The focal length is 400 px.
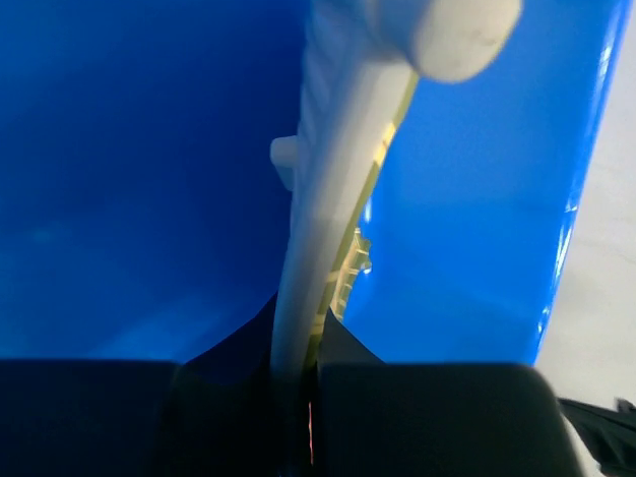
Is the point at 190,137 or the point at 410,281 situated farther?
the point at 410,281

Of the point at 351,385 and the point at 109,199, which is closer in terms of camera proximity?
the point at 351,385

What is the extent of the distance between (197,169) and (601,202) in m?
0.571

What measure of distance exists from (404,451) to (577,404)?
0.447m

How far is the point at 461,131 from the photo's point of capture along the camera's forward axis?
10.47 inches

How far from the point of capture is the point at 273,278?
22.9 cm

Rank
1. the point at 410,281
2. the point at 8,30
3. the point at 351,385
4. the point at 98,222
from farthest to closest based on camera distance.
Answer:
the point at 410,281
the point at 98,222
the point at 8,30
the point at 351,385

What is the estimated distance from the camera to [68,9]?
0.403 feet

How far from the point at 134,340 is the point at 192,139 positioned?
0.092 m

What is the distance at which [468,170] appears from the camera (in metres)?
0.277

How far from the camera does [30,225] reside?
0.133 meters

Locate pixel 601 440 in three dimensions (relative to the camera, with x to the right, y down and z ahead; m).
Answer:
(0.273, 0.195, 0.381)

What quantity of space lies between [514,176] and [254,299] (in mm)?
185

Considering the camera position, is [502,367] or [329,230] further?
[329,230]

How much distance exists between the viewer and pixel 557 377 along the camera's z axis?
699mm

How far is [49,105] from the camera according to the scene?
0.409 feet

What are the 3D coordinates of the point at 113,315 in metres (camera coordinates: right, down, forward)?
(-0.085, 0.032, 0.165)

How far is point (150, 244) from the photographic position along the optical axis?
167mm

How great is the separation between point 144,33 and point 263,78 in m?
0.054

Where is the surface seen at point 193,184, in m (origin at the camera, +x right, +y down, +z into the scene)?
(-0.054, -0.023, 0.171)

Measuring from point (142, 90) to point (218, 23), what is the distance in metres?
0.041

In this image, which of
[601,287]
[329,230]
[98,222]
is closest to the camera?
[329,230]

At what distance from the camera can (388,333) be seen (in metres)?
0.315
